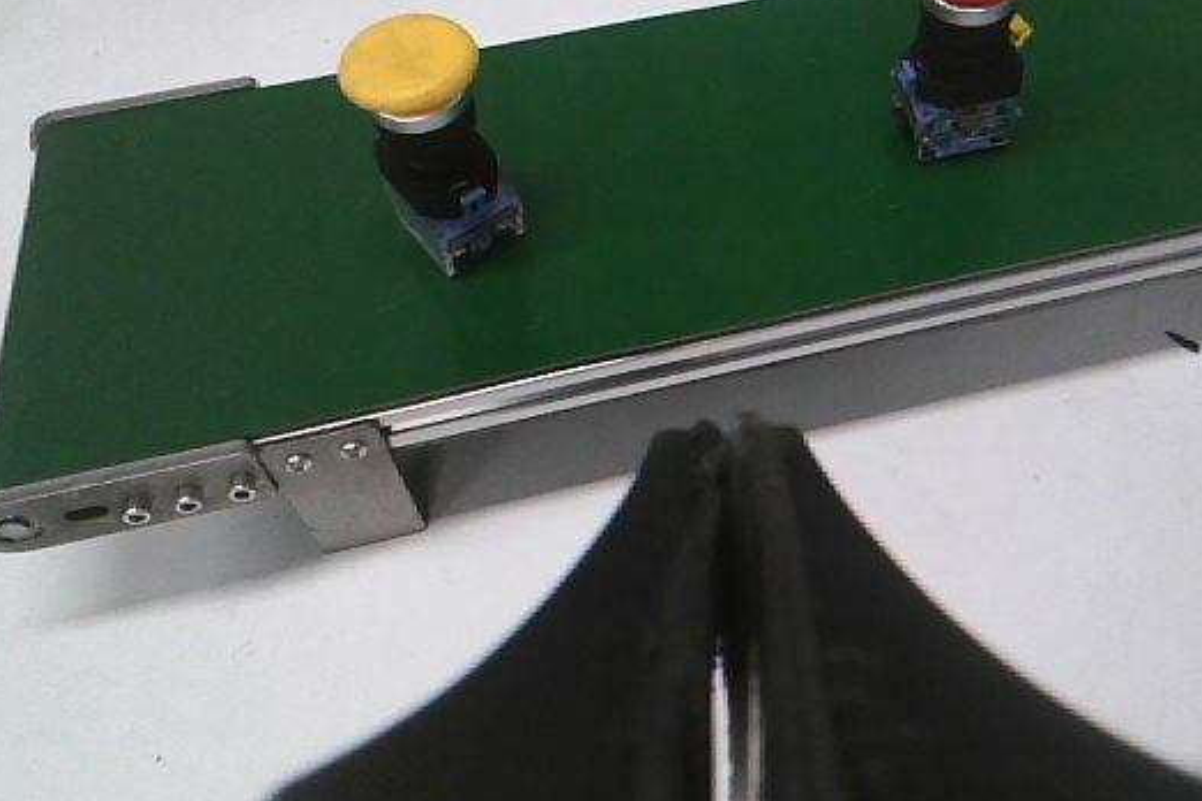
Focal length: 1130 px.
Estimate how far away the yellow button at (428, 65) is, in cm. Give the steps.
Real span ≈ 3.6 cm
Edge pixels: (341, 65), (477, 65)
Span in the image = 477 - 341 = 136 px
Distance = focal length * real span / span in the image = 1130 * 3.6 / 136 = 29.9 cm
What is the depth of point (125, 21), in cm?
54.4
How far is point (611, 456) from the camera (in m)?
0.39
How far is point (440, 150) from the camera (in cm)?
31.9
